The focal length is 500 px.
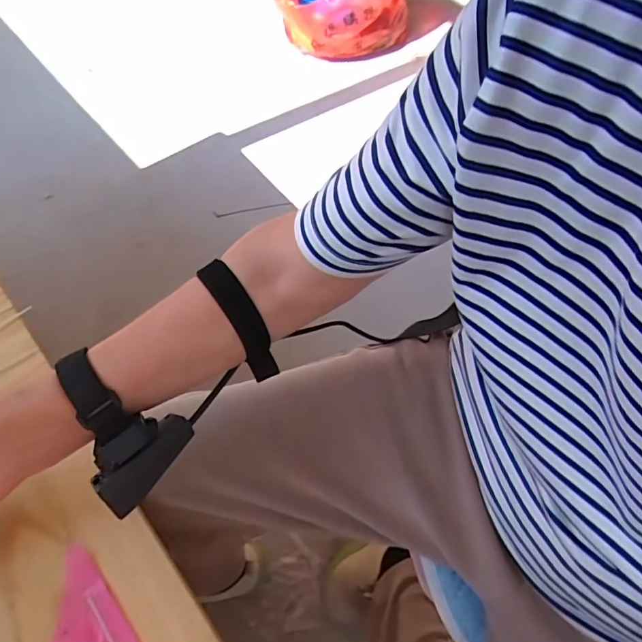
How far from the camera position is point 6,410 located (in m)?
0.31

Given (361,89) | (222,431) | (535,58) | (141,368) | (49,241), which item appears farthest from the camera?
(361,89)

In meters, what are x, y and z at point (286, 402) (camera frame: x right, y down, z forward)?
(-0.033, 0.073, 0.458)

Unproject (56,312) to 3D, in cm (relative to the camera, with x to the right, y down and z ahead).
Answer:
(-58.3, -1.8, 105.6)

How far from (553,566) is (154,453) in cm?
28.3

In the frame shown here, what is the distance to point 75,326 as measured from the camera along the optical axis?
1073 mm

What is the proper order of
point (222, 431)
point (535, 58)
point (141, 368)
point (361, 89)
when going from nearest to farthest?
point (535, 58) < point (141, 368) < point (222, 431) < point (361, 89)

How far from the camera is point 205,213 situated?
118.7 centimetres

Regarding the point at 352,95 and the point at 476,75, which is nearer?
the point at 476,75

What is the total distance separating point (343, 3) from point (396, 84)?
10.61 inches

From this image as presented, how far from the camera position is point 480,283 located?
28.3 centimetres

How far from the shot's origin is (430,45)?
155.1cm

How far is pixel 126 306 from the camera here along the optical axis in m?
1.12

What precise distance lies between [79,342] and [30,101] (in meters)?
0.72

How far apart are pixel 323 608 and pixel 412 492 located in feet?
1.74

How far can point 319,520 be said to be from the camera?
0.46 meters

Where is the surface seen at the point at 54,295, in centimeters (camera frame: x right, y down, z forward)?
(-59.0, -5.7, 105.6)

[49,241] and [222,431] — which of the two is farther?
[49,241]

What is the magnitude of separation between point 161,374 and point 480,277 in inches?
8.27

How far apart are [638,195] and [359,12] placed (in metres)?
1.36

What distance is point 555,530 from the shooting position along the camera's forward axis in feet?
1.15

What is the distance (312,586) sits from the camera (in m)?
0.86

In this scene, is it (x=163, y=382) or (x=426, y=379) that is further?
(x=426, y=379)
